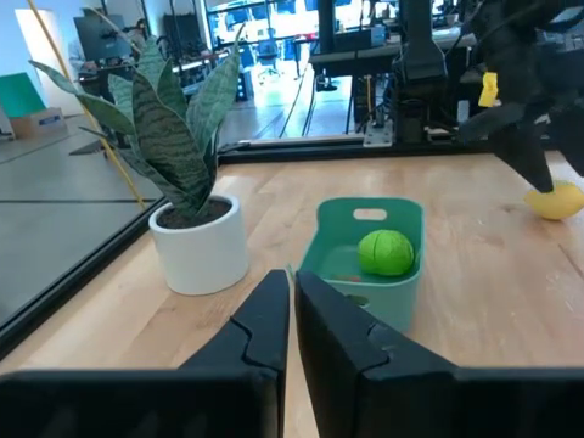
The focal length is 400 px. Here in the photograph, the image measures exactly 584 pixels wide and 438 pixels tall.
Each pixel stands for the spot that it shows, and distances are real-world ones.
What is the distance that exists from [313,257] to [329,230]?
47 mm

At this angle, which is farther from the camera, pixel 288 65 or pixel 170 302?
pixel 288 65

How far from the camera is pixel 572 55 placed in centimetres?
39.1

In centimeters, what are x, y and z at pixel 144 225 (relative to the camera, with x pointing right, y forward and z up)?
(-21.0, 54.3, -0.9)

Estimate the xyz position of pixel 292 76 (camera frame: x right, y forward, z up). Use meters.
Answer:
(-0.001, 4.209, 1.518)

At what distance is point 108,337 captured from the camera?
1.138 ft

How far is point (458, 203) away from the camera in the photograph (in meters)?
0.521

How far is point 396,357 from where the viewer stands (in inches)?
2.47

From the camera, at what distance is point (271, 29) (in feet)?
13.298

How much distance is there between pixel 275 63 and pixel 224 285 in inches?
163.88

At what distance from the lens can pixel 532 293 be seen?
0.352 metres

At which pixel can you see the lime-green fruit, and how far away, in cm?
[387,251], 36.9 cm

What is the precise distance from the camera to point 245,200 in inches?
23.93

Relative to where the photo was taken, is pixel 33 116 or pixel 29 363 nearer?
pixel 29 363

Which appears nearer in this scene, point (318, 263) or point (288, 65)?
point (318, 263)

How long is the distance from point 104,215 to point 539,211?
279.0 cm

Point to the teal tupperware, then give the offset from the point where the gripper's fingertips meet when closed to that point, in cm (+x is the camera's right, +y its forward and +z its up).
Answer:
[338,245], offset (4.9, 32.0, -0.8)

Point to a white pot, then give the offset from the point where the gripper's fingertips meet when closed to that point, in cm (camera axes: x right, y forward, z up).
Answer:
(202, 245), offset (-8.6, 25.9, -0.5)

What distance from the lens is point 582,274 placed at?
1.206 feet

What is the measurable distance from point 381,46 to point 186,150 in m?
0.935
